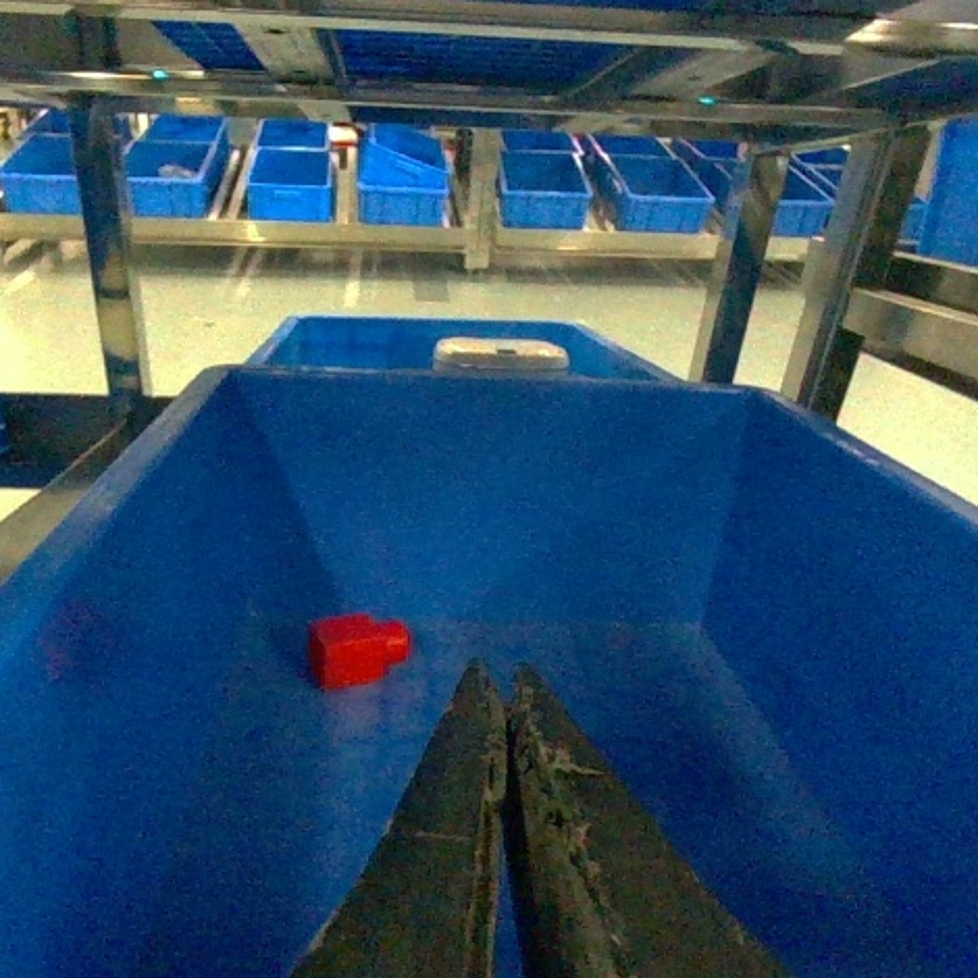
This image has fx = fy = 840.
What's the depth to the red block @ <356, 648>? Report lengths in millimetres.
487 mm
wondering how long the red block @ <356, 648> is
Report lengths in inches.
2.5 in
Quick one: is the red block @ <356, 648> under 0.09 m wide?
yep
